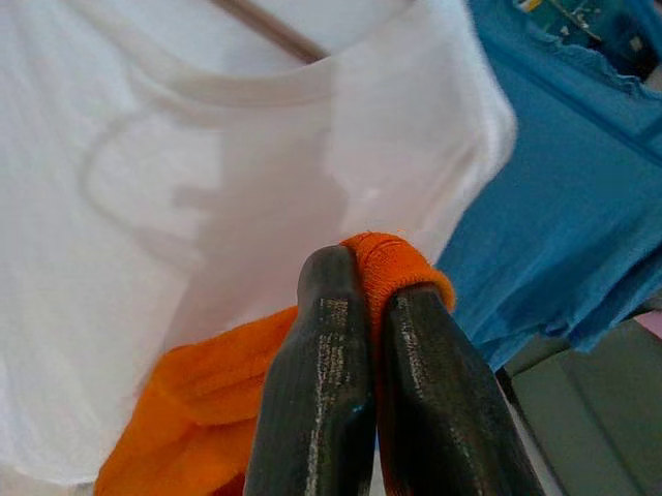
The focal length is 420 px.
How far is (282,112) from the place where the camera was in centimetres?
21.9

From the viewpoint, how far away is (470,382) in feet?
0.198

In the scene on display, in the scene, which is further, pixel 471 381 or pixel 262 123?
pixel 262 123

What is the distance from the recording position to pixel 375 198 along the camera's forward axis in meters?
0.233

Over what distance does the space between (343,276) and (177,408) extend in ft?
0.284

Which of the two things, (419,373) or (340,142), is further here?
(340,142)

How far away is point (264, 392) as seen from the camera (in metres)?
0.065

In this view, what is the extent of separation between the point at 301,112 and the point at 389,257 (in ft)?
0.509

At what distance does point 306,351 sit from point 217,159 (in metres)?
0.198

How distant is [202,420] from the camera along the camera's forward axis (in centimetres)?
12.7

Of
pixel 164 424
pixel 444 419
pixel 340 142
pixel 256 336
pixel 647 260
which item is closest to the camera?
pixel 444 419

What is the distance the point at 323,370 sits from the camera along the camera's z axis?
0.202ft

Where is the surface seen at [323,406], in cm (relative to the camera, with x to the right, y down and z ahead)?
(-0.2, 2.2, 5.8)

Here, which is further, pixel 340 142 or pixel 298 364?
pixel 340 142

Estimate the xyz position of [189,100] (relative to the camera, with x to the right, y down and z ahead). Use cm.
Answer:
(-7.8, -8.0, 22.3)

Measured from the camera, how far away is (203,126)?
0.766 ft

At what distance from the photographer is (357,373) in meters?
0.062

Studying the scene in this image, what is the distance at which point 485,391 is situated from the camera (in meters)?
0.060

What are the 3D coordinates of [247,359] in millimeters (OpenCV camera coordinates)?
(-24, 30, 113)

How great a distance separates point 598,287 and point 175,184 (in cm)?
43.7

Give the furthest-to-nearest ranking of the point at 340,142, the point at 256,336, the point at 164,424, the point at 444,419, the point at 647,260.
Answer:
the point at 647,260 → the point at 340,142 → the point at 164,424 → the point at 256,336 → the point at 444,419

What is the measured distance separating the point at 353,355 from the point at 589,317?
0.497m
